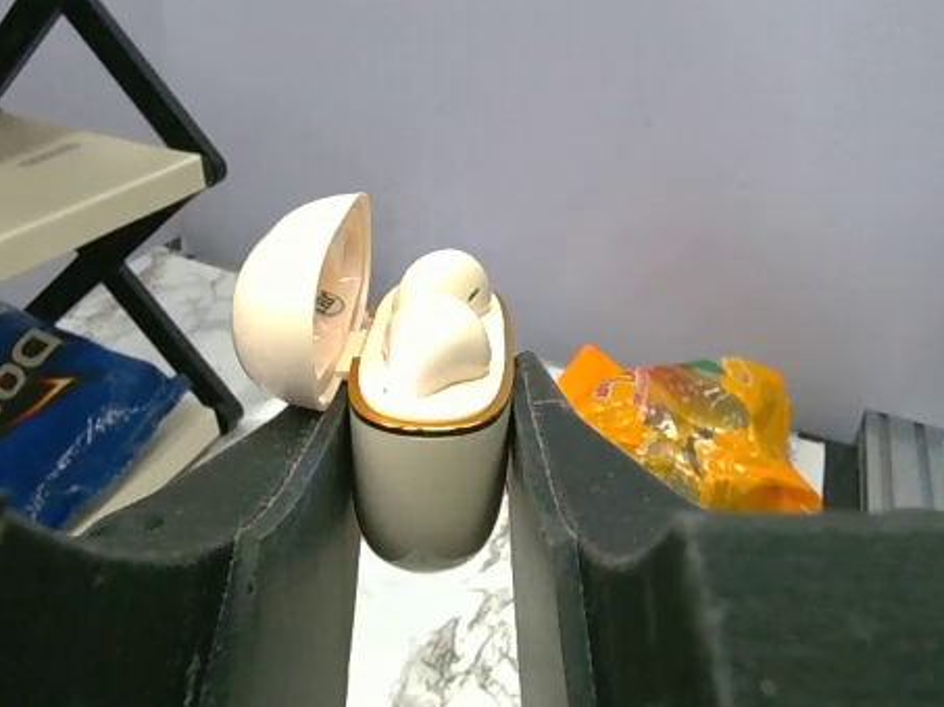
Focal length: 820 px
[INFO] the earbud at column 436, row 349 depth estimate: 4.3 inches
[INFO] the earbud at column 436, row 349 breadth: 0.6 inches
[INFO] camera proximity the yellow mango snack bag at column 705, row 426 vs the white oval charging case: the white oval charging case
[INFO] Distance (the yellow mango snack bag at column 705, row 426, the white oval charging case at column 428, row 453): 20.6 inches
